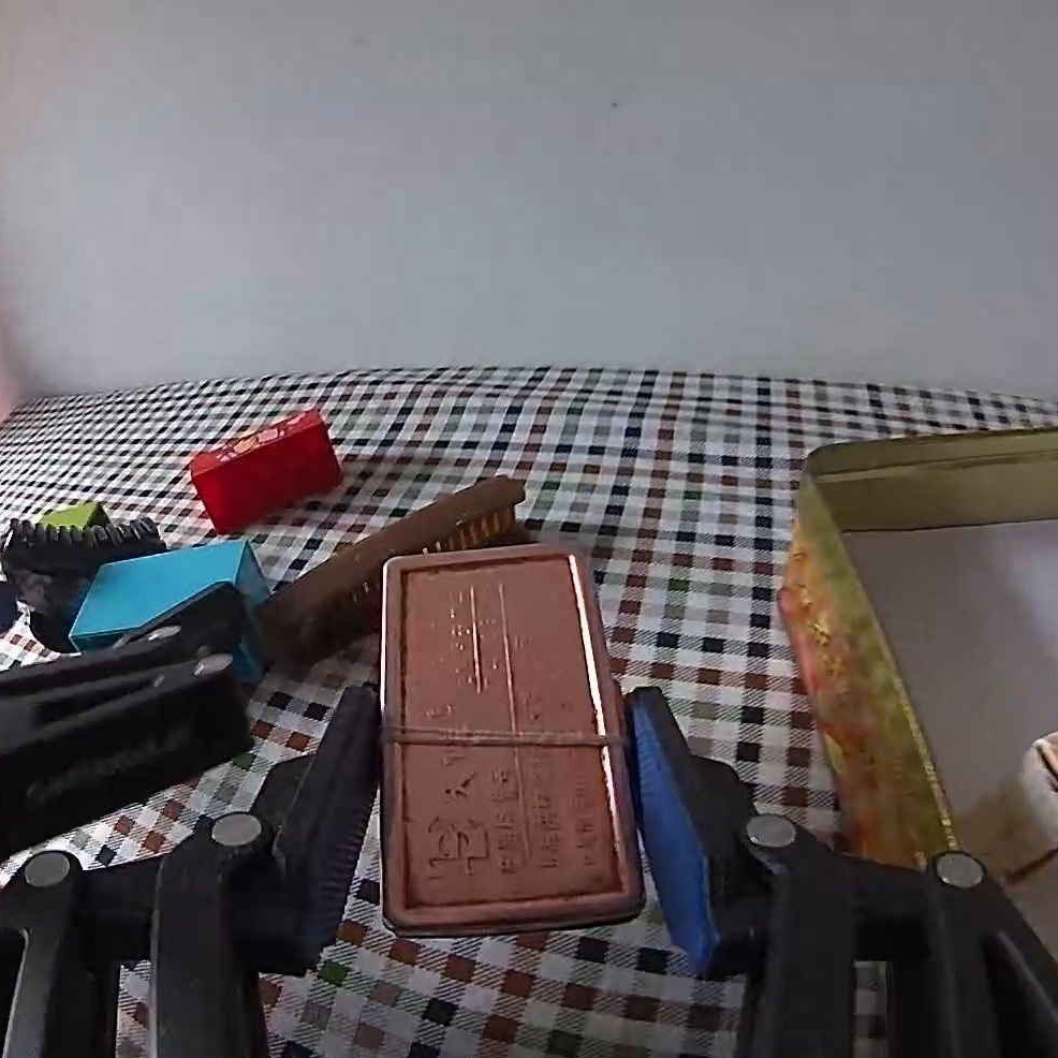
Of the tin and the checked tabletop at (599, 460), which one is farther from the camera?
the checked tabletop
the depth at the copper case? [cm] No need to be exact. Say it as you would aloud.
eleven centimetres
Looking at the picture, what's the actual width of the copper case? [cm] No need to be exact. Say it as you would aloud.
four centimetres
